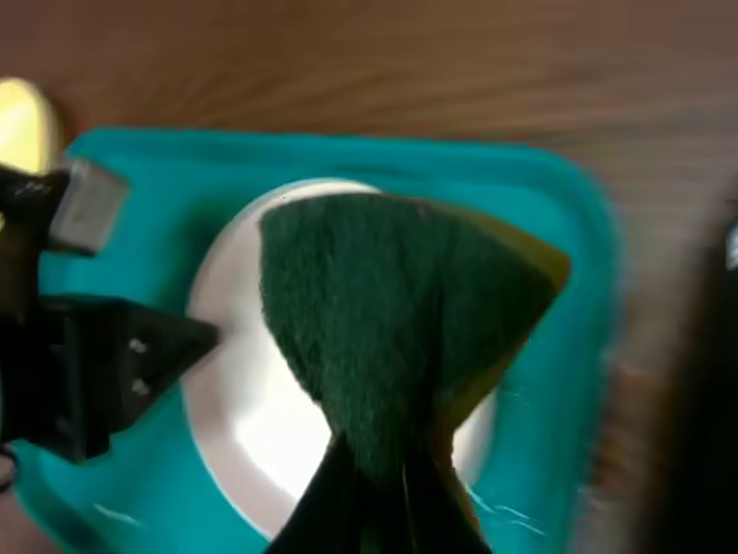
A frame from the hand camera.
Operator: Along the viewing direction, how far away is the spot at 231,508? Give it in cm.
Robot: 30.1
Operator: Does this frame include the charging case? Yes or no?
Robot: No
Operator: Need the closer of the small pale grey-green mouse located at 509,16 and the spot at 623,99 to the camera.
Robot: Not visible
